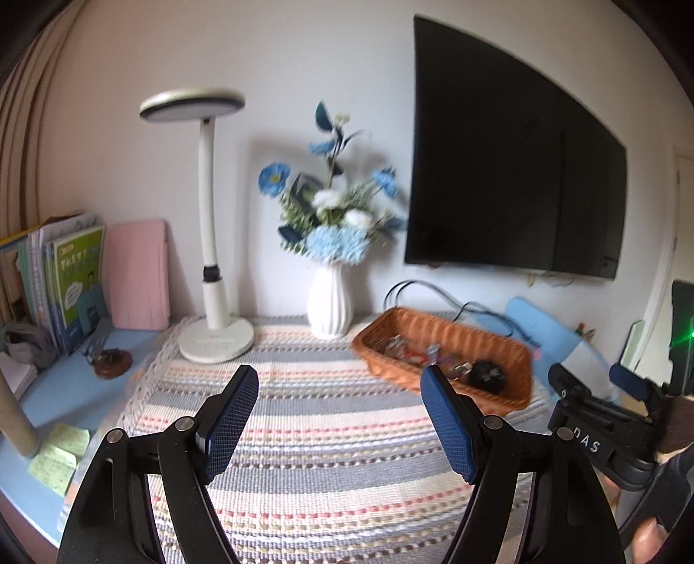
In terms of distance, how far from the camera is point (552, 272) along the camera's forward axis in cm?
56.3

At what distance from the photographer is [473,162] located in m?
0.43

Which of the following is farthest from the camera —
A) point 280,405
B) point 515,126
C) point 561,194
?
point 561,194

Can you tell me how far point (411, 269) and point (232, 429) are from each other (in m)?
0.59

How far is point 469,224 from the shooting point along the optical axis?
482mm

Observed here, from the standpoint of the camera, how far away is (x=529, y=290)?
69.4 cm

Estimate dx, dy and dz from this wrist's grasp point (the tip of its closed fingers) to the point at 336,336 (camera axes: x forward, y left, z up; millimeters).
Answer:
(408, 10, -47)

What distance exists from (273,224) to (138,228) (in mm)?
335

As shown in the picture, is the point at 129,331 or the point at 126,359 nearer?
the point at 126,359

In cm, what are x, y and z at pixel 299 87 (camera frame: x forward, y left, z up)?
(42.8, 8.7, 43.2)

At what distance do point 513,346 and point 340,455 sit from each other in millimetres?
360

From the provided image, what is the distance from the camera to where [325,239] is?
0.44 meters

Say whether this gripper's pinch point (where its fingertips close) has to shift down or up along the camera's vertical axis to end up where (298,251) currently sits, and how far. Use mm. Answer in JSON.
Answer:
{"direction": "up", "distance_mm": 114}

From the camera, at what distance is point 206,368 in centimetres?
41.9

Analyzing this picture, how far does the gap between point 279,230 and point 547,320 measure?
642 mm

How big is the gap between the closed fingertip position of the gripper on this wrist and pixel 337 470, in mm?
220

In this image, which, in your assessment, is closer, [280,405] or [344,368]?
[280,405]

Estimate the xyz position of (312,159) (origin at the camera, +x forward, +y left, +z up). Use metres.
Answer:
(0.496, 0.059, 0.280)

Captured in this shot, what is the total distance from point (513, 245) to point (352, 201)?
1.237 feet

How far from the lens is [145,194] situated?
0.46m

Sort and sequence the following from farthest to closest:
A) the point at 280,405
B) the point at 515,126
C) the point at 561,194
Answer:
the point at 561,194
the point at 515,126
the point at 280,405

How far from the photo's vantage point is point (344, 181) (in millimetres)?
521

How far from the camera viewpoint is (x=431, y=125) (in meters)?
0.40

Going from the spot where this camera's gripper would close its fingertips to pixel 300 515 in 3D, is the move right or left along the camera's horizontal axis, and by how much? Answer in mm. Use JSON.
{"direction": "left", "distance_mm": 43}

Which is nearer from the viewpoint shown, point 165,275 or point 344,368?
point 344,368

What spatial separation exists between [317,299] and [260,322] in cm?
16.4

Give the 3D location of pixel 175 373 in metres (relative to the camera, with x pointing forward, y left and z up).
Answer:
(0.392, 0.293, -0.136)
